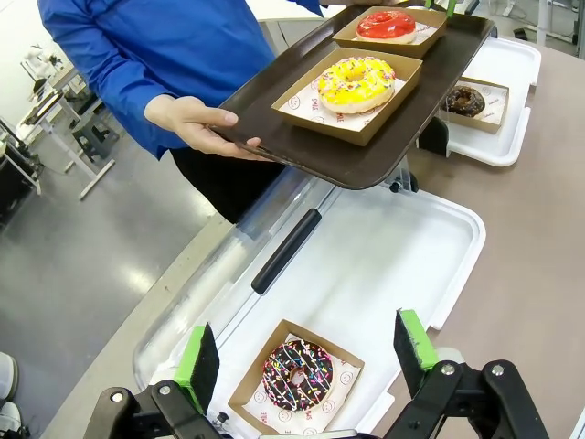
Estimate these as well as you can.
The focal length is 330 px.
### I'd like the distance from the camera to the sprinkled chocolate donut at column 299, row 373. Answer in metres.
0.379m

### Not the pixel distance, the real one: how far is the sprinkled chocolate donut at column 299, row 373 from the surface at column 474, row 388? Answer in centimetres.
32.8cm

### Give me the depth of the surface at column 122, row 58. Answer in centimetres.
47.9cm

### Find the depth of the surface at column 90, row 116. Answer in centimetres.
290.5cm

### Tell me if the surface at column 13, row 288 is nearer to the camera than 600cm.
Yes

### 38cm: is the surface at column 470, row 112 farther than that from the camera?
Yes

